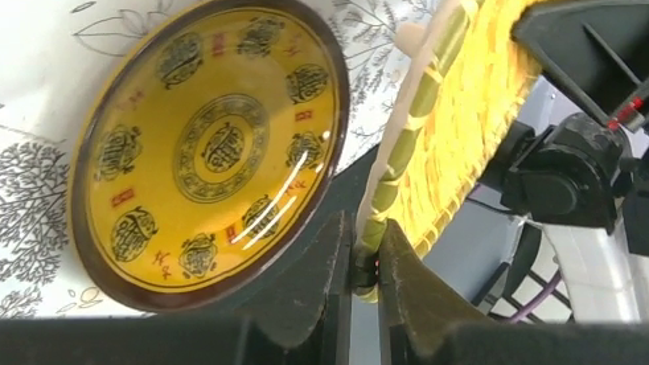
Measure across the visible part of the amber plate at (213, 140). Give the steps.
Real span ≈ 14.4 cm
Edge pixels: (112, 295), (305, 7)
Apparent span = √((305 − 112)² + (295 − 7)²) = 347 px
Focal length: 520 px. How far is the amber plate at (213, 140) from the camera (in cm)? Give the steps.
Distance from the camera = focal length × real span / apparent span = 520 × 14.4 / 347 = 21.6 cm
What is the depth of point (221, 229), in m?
0.262
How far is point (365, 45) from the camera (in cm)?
30.5
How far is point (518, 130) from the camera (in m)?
0.417
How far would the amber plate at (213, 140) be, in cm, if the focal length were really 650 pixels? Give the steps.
Distance from the camera = focal length × real span / apparent span = 650 × 14.4 / 347 = 27.0 cm
